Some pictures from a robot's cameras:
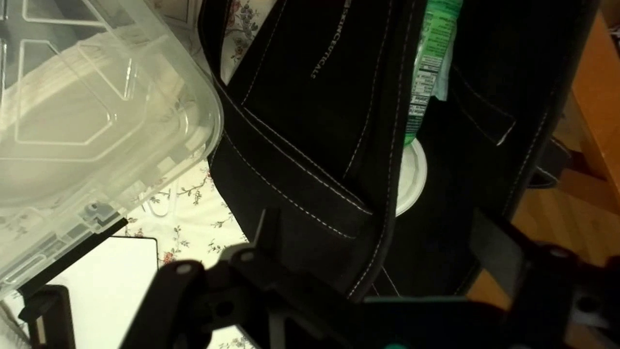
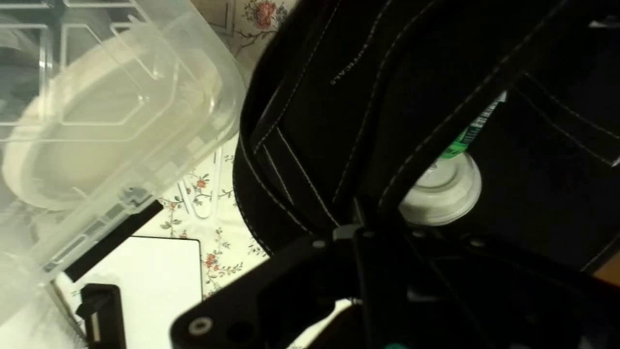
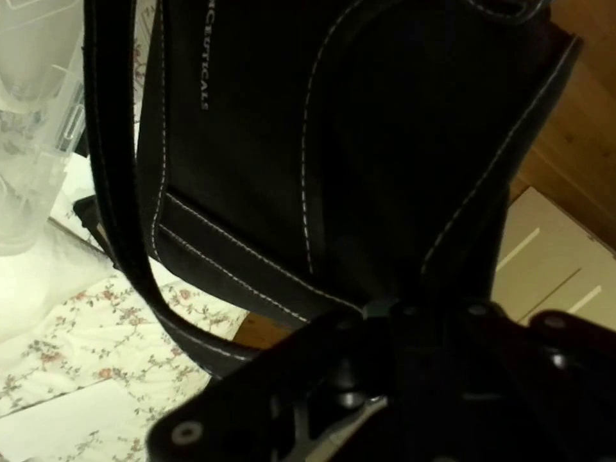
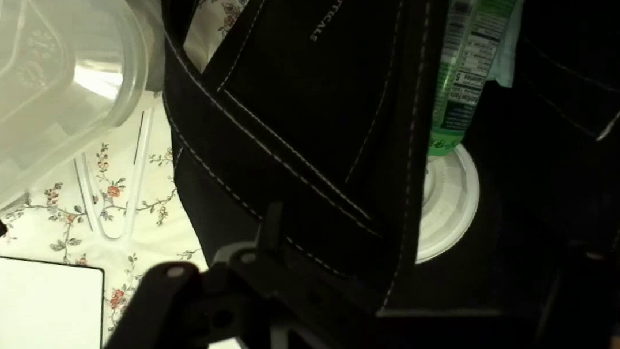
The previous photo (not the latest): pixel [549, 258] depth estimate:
77.4 in.
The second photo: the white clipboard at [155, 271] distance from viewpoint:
23.4 in.
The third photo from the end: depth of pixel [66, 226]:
11.2 in.
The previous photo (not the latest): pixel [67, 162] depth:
19.0 in.
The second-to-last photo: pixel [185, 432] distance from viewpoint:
3.4 in.
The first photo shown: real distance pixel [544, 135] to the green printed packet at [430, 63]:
6.0 in.
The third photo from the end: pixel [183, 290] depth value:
23.6 in.
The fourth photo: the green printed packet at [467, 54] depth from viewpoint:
11.9 in.
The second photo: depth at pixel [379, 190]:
6.3 in.
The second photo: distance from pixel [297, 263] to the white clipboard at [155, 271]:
22.2 in.
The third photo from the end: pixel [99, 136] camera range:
10.3 in.
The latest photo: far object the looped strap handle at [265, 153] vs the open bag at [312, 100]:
The open bag.
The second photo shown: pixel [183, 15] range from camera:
9.2 in.
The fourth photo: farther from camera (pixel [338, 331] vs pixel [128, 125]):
Pixel [128, 125].
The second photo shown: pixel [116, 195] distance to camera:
10.8 in.
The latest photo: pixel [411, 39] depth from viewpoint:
6.3 in.
